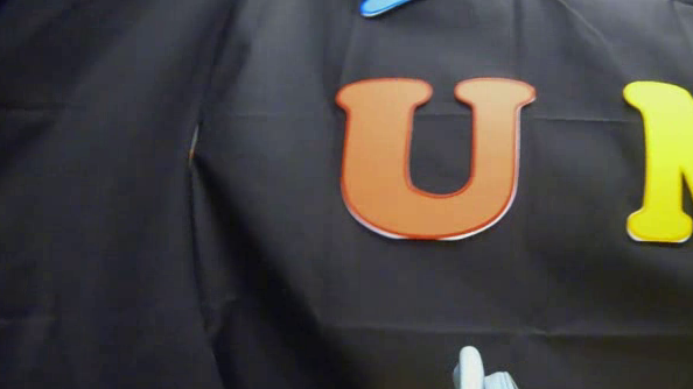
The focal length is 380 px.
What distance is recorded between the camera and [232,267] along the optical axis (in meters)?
0.617

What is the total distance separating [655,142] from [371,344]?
57.2cm

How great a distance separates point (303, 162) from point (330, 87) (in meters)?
0.155

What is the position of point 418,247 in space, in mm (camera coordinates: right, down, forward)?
(105, 88, 536)

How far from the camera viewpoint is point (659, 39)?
0.430 metres

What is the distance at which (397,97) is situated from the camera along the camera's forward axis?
584mm

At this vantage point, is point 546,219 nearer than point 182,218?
Yes

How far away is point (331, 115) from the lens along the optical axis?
24.64 inches

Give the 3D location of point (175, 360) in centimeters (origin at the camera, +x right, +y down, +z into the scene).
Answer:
(-30.9, 27.9, 52.4)

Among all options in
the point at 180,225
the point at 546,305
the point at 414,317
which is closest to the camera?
the point at 546,305

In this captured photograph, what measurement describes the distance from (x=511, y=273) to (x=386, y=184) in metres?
0.240

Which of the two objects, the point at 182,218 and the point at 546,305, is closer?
the point at 546,305

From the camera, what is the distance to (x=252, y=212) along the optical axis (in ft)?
1.999

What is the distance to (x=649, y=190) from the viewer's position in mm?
409

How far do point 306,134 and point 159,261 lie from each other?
13.17 inches

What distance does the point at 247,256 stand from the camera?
0.613 metres

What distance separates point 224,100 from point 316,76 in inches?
6.83

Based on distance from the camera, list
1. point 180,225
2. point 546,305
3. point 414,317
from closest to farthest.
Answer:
point 546,305
point 414,317
point 180,225

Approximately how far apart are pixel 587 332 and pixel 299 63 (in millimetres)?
701

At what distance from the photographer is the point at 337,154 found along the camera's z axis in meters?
0.609

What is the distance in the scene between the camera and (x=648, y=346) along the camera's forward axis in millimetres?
372

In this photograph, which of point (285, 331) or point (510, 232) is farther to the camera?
point (285, 331)

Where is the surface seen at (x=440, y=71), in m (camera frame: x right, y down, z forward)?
(0.135, -0.231, 0.568)
